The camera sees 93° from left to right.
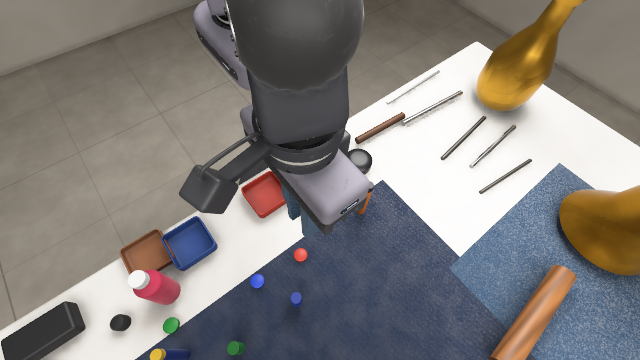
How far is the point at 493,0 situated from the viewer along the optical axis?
2168mm

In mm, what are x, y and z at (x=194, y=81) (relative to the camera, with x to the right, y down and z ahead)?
(-777, -610, 1886)

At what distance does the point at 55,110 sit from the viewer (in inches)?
68.60

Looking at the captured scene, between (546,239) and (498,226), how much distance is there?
0.10m

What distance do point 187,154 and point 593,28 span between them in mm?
2464

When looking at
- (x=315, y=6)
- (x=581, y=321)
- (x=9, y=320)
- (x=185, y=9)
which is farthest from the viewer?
(x=185, y=9)

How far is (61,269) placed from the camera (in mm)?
1313

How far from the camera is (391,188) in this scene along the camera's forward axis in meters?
0.73

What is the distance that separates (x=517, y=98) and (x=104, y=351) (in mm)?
1074

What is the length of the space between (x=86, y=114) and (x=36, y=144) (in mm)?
281

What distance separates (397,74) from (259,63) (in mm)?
1997

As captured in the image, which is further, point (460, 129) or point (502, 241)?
point (460, 129)

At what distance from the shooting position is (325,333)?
57.5cm

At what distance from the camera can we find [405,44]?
2.12 meters

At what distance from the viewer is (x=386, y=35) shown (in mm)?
2160

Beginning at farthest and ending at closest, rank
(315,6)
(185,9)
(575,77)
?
(185,9), (575,77), (315,6)

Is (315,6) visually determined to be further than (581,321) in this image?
No

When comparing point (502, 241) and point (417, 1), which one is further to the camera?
point (417, 1)

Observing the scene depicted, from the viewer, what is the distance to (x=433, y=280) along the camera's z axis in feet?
2.06

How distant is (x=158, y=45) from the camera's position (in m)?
2.04

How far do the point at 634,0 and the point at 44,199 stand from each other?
3.18 metres

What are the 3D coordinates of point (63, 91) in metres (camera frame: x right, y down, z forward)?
(-1.528, -0.527, 1.815)

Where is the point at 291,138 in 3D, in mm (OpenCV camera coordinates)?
(-19, -27, 201)
